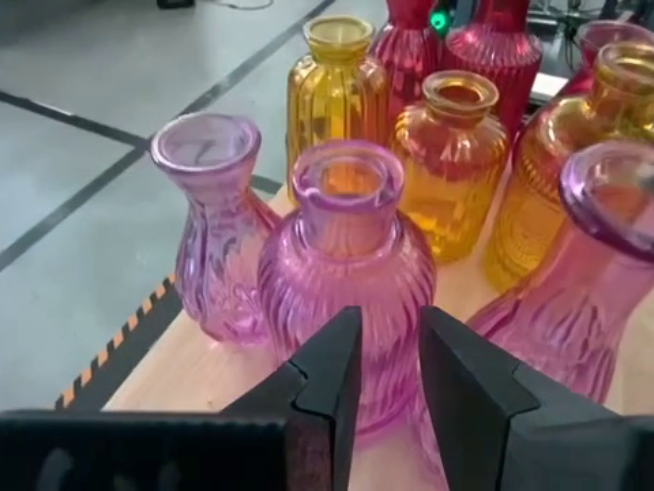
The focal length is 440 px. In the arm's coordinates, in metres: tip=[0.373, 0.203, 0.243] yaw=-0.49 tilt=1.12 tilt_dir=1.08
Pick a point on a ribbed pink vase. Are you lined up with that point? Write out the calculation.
Ribbed pink vase: at (346, 278)
Going straight down, the gripper lands at: (383, 469)
Gap right in the picture ≈ -0.012 m
Gap up in the picture ≈ 0.018 m
Picture right, in the arm's axes = (cos(yaw), sin(yaw)) = (cos(-0.49), sin(-0.49)) = (0.882, -0.471)
Picture up, in the arm's axes = (-sin(yaw), cos(yaw)) = (0.471, 0.882)
Move = gap right · picture right + gap up · picture up = -0.012 · (0.882, -0.471) + 0.018 · (0.471, 0.882) = (-0.002, 0.022) m
Target = tip + move = (0.373, 0.203) + (-0.002, 0.022) = (0.371, 0.225) m
Distance to move = √((-0.002)² + 0.022²) = 0.022 m
Lined up (within 0.02 m)? 0.022 ≥ 0.02, so no
